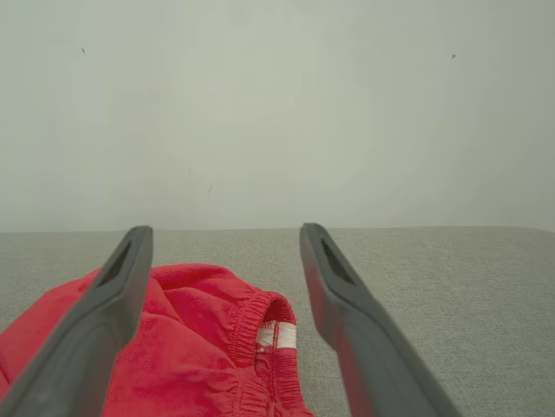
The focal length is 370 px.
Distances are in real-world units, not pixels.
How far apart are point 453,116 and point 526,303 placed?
1.169 feet

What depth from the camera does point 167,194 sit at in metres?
0.66

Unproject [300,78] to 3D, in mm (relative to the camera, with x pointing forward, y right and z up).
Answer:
(589, 34, 203)

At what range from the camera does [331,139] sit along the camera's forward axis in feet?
2.03

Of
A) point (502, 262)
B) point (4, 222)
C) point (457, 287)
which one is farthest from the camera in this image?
point (4, 222)

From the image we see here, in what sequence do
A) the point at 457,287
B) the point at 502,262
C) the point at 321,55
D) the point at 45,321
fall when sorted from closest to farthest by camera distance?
the point at 45,321 → the point at 457,287 → the point at 502,262 → the point at 321,55

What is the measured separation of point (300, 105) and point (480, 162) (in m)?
0.31

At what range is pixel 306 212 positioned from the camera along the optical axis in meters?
0.66

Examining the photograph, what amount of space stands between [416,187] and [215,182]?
1.116 feet

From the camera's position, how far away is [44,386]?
5.8cm

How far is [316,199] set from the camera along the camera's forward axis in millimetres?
655

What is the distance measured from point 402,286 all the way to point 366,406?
0.31 m

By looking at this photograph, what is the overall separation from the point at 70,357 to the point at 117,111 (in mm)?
617

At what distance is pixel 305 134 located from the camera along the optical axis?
617mm

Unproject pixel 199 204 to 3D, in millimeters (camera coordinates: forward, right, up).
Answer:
(660, -140, 8)

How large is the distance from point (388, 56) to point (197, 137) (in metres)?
0.32

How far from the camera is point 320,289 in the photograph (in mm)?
90

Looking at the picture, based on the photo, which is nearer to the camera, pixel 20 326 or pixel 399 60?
pixel 20 326

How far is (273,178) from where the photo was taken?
2.109ft

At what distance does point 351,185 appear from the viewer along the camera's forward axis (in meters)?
0.65

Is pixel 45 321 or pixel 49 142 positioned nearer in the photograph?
pixel 45 321

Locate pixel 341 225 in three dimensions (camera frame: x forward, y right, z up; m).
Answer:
(0.671, 0.113, -0.031)

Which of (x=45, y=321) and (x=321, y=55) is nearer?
(x=45, y=321)
